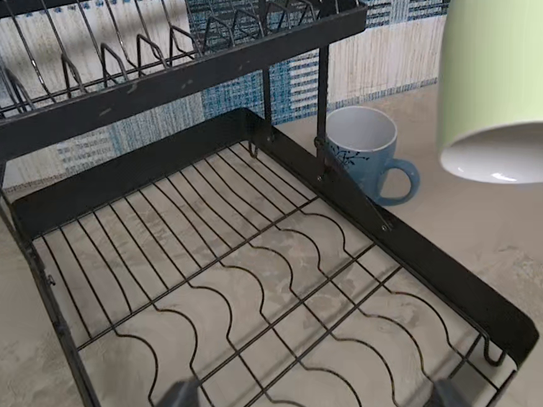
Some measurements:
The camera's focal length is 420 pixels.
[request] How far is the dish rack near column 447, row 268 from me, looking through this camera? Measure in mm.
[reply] That's 378 mm.
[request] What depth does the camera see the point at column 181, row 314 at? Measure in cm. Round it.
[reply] Depth: 41 cm.
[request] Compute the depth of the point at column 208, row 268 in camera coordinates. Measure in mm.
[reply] 444 mm, roughly.
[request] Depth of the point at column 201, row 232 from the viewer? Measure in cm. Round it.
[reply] Approximately 48 cm.
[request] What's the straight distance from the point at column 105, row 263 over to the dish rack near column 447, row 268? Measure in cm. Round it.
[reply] About 34 cm, straight-line.
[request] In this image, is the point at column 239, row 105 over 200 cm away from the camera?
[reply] No.
